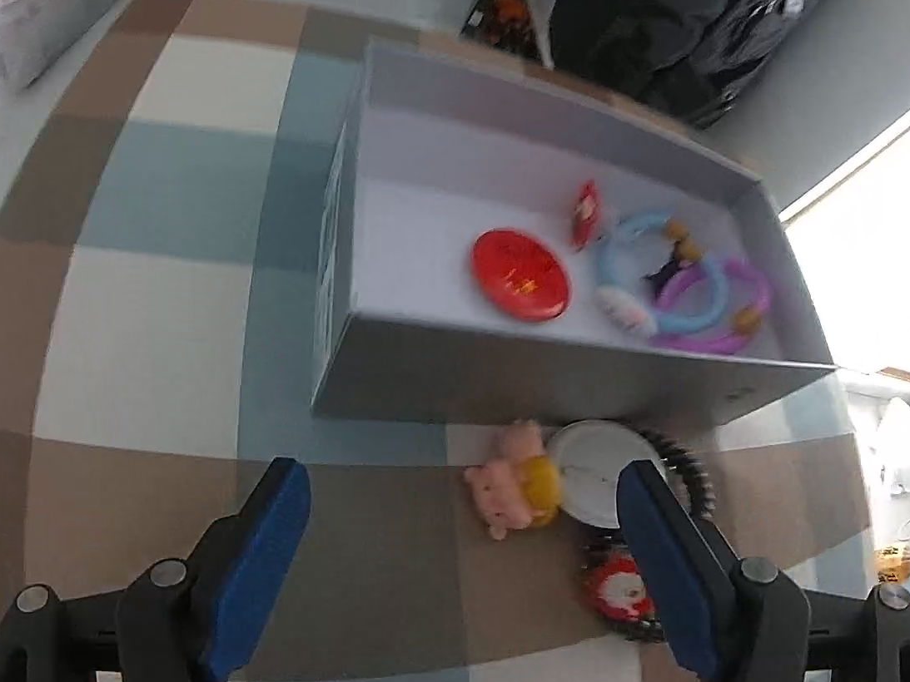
Any idea how wide the red disc is? (Unit: cm)
around 4.2 centimeters

Say the depth of the red charm at (x=588, y=199). (Unit: cm)
around 20.1 centimeters

How far is the grey box at (x=450, y=150) away from the red disc at (x=514, y=266)? (Unit: cm)
around 5.0 centimeters

